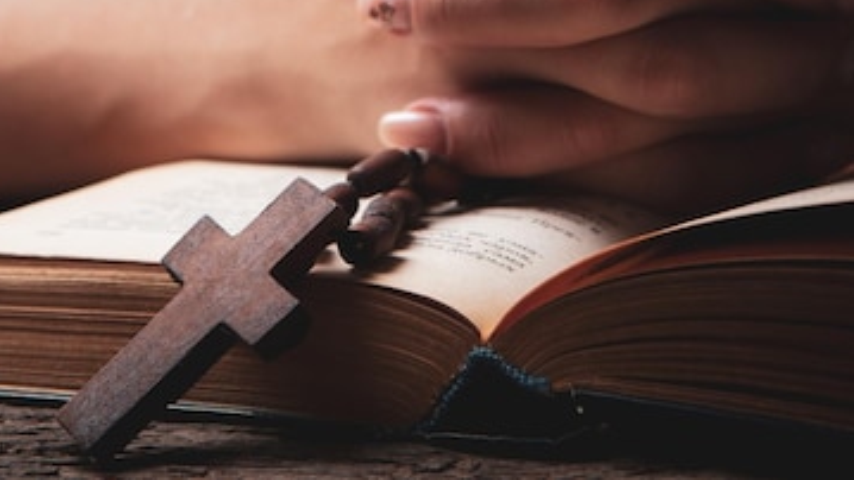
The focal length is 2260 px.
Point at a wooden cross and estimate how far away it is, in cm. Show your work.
Location: (208, 314)
Endpoints: (77, 443), (329, 198)
Size in pixels = sqrt((329 - 77)^2 + (443 - 198)^2) = 351 px
Real size: about 6.3 cm
Distance from the camera = focal length * real size / size in pixels = 2260 * 6.3 / 351 = 40.6 cm
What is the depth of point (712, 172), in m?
0.49
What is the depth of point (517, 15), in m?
0.48
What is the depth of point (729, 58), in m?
0.49
